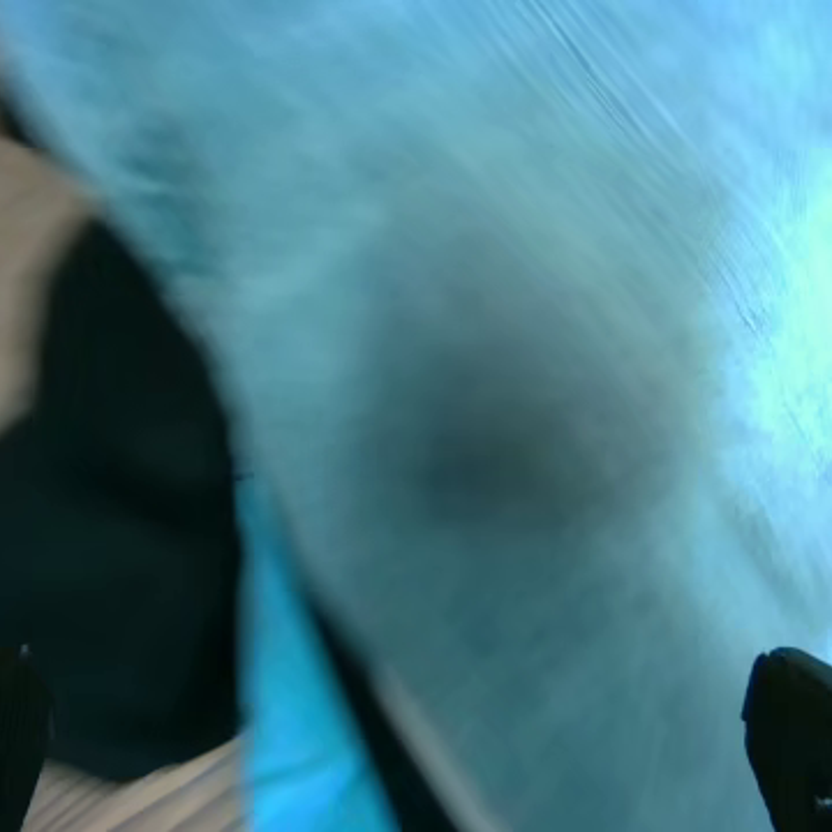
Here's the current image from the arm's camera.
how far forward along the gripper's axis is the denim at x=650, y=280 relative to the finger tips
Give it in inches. About 2.9in.
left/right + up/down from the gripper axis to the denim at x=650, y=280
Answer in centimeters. Go 5.0cm to the right and 3.3cm up.
